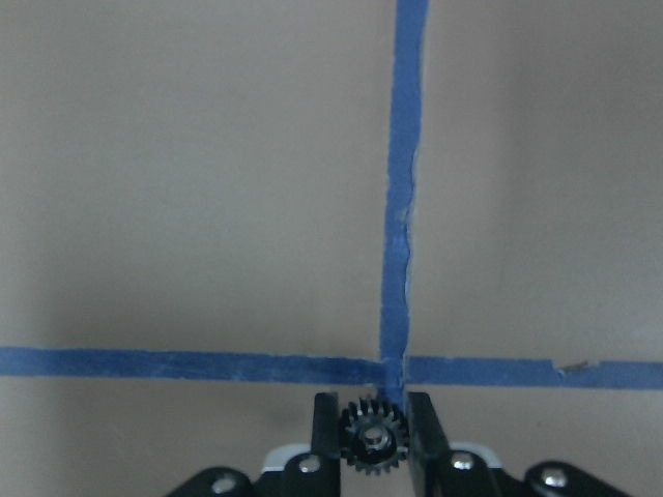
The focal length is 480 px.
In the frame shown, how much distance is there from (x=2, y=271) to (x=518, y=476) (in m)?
0.17

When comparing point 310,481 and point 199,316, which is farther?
point 199,316

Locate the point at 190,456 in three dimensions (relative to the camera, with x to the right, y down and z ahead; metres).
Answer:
(-0.050, 0.072, 0.168)

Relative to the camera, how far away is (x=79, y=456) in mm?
167

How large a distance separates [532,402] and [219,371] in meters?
0.11

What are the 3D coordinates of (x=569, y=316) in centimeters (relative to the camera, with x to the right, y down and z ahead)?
(8.0, 2.2, 16.3)

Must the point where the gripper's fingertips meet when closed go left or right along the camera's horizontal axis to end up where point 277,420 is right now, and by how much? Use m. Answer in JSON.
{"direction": "left", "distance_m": 0.032}

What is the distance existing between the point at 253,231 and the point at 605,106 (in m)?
0.12

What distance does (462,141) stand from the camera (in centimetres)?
15.5

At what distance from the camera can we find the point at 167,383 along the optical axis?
0.16m

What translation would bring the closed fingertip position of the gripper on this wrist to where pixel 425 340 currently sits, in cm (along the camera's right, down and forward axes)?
(1.9, -2.7, 0.3)

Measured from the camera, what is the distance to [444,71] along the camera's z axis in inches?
6.00

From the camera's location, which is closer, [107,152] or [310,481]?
[310,481]

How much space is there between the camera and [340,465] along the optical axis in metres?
0.11

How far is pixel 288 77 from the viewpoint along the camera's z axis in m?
0.15

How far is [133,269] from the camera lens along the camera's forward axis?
0.522 ft

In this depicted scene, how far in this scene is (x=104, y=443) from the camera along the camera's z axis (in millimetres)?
167

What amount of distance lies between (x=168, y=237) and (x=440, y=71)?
0.10 meters

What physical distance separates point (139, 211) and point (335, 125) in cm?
7.0

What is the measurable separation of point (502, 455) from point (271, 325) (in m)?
0.09

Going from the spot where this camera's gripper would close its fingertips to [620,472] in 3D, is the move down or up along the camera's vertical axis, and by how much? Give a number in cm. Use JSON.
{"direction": "down", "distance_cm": 2.2}

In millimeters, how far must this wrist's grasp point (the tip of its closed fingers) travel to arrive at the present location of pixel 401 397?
14

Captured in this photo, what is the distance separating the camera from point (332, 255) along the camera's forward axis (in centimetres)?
15.9

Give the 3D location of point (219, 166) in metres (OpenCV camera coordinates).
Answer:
(-0.037, -0.027, 0.155)

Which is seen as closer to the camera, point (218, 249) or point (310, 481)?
point (310, 481)
